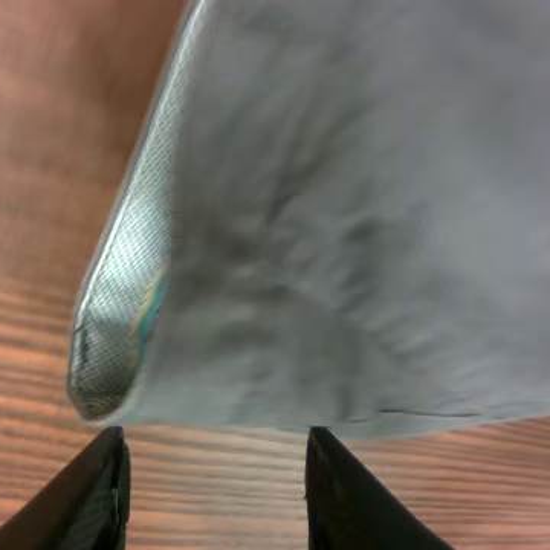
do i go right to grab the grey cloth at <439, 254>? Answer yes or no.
yes
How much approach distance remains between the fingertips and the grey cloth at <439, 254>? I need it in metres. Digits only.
0.093
